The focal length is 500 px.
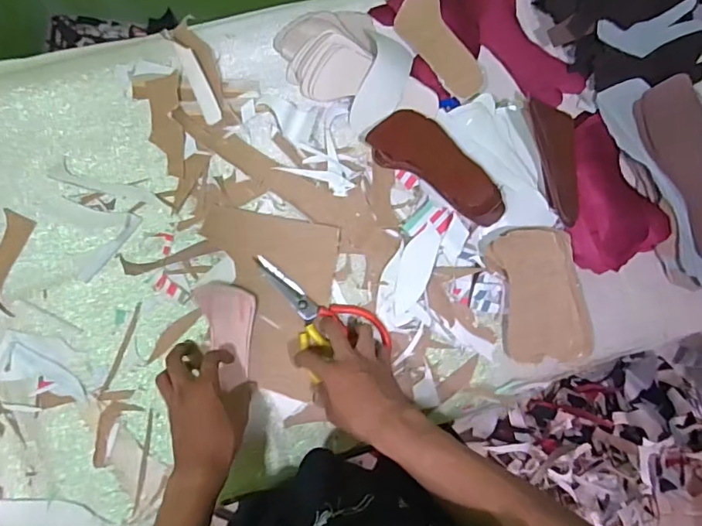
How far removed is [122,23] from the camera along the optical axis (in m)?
1.44

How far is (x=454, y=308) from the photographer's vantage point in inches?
26.13

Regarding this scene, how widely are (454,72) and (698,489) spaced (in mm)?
1480

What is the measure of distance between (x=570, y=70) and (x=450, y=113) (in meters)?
0.18

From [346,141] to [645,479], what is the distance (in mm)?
1361

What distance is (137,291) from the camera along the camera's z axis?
2.067ft

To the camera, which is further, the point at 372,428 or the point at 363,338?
the point at 363,338

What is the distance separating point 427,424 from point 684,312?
0.45 m

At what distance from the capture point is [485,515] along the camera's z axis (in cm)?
41.5

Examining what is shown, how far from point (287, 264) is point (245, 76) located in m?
0.26

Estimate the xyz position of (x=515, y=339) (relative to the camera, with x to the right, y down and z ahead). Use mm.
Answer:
(215, 101, 652)

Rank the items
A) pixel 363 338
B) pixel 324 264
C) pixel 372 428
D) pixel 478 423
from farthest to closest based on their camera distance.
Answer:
1. pixel 478 423
2. pixel 324 264
3. pixel 363 338
4. pixel 372 428

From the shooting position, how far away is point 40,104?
0.65 metres

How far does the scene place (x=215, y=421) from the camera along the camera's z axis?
1.714 feet

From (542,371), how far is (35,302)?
648 millimetres

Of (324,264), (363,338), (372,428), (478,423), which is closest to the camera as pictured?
(372,428)

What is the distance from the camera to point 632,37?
0.67 m

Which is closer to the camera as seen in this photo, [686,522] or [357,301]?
[357,301]

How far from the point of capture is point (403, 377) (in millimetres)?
645

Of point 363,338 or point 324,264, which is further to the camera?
point 324,264

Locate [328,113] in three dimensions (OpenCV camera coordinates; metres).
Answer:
(-0.031, -0.204, 0.678)

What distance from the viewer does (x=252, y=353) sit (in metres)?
0.63

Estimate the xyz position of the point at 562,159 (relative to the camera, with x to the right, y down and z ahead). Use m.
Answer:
(0.293, -0.143, 0.691)
